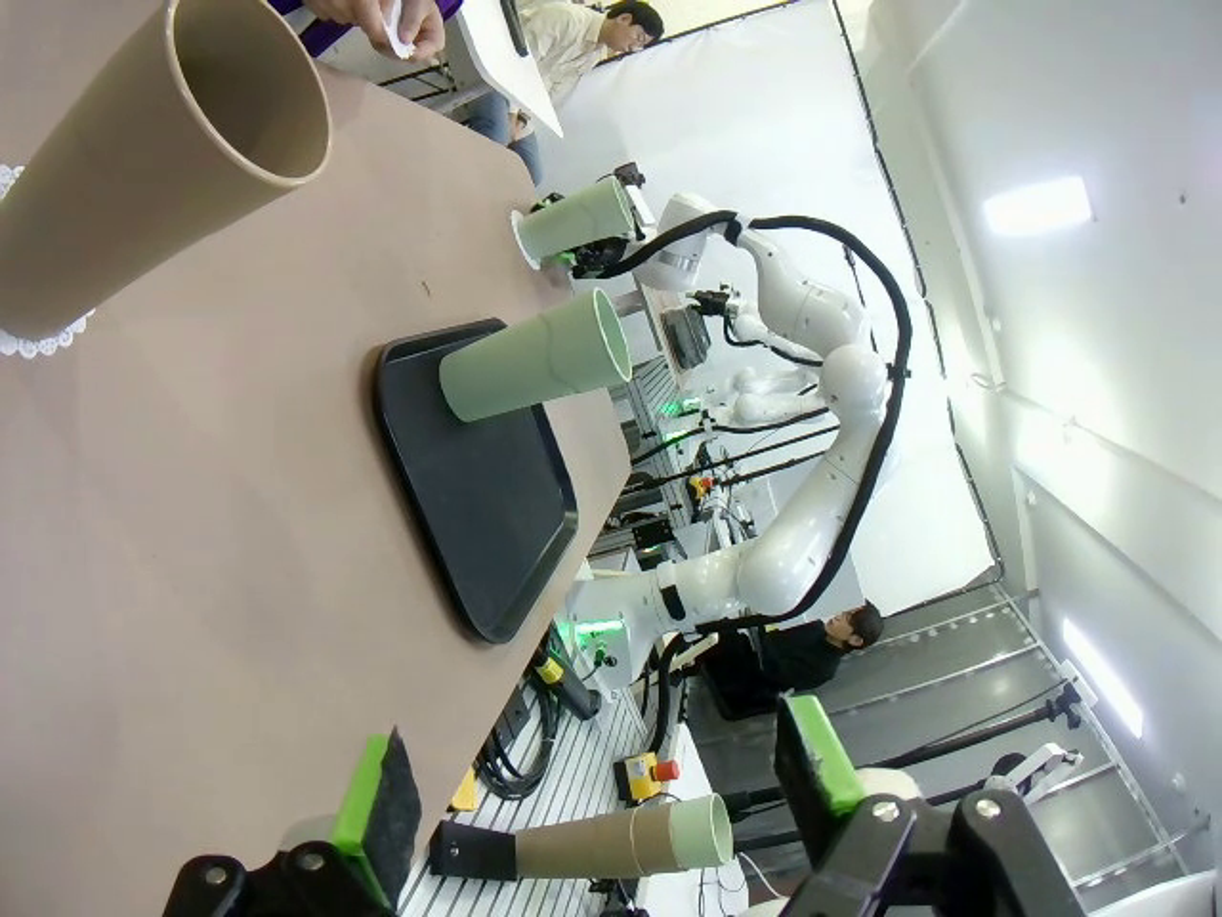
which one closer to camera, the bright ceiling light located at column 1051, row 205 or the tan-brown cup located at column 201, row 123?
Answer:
the tan-brown cup
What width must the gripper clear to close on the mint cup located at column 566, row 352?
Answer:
70 mm
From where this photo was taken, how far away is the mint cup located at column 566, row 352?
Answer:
547 mm
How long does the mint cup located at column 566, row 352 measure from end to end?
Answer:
168 mm
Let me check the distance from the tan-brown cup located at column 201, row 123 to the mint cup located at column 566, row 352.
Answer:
405 mm
